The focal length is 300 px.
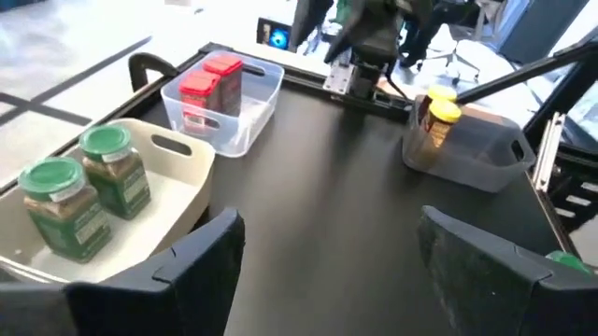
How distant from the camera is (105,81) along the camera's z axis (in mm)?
2061

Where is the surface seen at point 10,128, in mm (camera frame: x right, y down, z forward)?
(-1539, -225, 1584)

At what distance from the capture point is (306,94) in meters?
0.667

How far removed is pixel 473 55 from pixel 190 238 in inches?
167.12

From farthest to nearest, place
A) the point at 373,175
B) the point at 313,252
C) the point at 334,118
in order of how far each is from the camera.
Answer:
1. the point at 334,118
2. the point at 373,175
3. the point at 313,252

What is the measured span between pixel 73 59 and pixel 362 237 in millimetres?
2669

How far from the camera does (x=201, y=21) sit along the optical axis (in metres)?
3.196

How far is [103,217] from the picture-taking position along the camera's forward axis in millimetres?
312

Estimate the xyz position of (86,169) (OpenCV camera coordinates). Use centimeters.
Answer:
(-22.1, -0.2, 30.7)

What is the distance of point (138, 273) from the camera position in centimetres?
6.2

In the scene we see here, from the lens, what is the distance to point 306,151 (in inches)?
20.57

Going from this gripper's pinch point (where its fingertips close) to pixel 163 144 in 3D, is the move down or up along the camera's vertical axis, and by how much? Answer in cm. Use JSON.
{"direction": "up", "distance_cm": 5.4}

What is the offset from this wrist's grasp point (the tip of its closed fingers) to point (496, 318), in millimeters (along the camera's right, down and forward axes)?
(34, 15, -41)

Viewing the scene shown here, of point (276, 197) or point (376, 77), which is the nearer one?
point (276, 197)

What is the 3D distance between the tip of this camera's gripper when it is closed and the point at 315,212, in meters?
0.320

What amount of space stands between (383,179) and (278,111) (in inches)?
9.58

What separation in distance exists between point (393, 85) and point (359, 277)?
1.623 ft

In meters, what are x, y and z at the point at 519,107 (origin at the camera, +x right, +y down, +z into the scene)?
(2.032, -0.591, 2.801)

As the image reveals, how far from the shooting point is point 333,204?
443mm

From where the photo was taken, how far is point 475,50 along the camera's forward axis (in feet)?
11.839

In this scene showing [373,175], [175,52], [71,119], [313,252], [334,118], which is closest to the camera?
[313,252]

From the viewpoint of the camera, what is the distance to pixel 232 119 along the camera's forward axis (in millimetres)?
422

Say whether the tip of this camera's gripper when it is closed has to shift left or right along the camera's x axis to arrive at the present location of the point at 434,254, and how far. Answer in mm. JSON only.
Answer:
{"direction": "right", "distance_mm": 31}

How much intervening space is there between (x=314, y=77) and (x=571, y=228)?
0.705 metres

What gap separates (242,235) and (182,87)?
0.403m

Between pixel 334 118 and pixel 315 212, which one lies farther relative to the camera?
pixel 334 118

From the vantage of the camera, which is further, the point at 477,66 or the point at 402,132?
the point at 477,66
